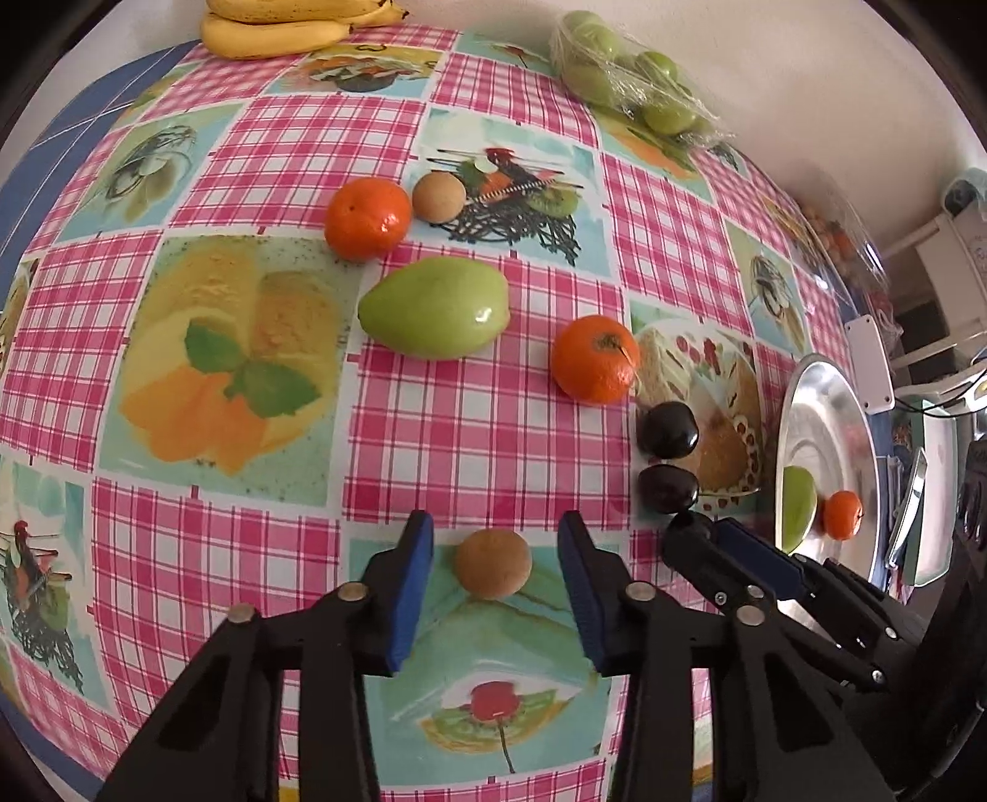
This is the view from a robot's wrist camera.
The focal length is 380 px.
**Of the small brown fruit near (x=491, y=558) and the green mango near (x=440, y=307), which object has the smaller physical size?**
the small brown fruit

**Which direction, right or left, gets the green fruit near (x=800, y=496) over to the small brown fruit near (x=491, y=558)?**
left

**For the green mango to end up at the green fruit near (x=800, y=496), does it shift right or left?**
right

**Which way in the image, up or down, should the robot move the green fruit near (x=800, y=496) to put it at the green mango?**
up

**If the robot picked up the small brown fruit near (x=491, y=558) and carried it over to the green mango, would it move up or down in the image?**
up

